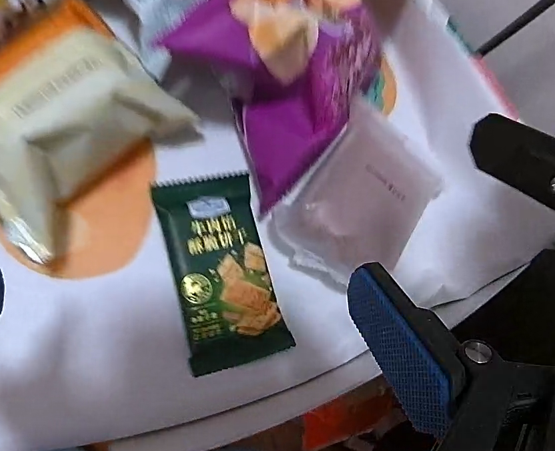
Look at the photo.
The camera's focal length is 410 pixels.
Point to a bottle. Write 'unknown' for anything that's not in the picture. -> unknown
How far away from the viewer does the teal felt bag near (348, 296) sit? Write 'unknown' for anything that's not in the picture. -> unknown
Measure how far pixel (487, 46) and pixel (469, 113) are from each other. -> Around 39.7 cm
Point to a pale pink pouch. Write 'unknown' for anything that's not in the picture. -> (361, 199)
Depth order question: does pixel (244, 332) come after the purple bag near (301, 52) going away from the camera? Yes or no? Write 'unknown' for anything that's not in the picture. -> Yes
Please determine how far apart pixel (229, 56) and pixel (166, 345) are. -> Around 13.2 cm
